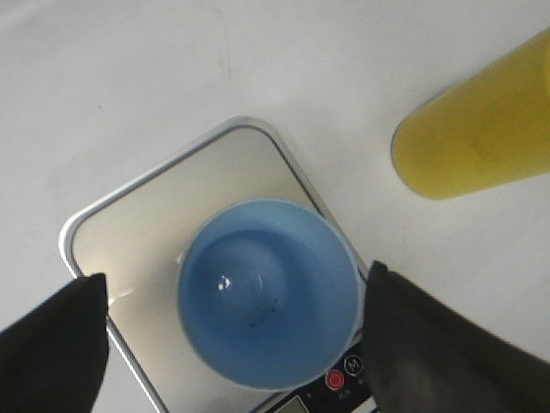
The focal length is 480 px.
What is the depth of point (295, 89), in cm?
32.8
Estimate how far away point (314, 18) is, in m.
0.340
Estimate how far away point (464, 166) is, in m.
0.265
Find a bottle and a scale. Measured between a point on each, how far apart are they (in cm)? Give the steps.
Bottle: pixel (477, 127), depth ≈ 24.1 cm
Scale: pixel (141, 235), depth ≈ 26.1 cm
Gap across the image ≈ 17.9 cm
Depth gap = 26.1 − 24.1 = 2.0 cm
Distance = √(gap across the image² + depth gap²) = √(17.9² + 2.0²) = 18.0 cm
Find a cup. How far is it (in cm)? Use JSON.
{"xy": [270, 294], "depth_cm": 27.0}
